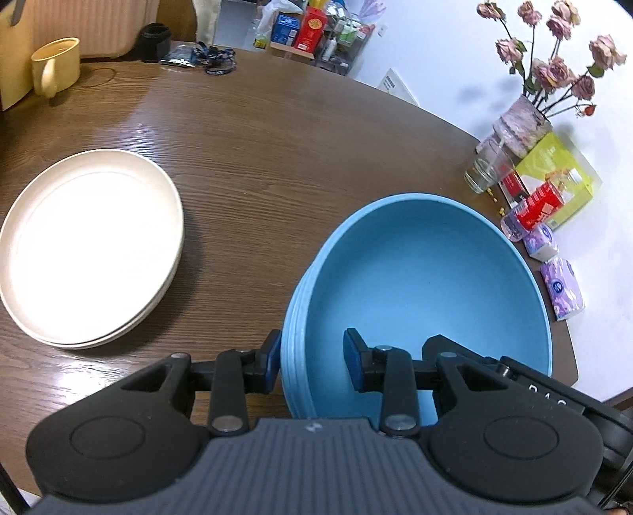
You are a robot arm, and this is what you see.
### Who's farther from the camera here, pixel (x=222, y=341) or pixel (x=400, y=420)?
Pixel (x=222, y=341)

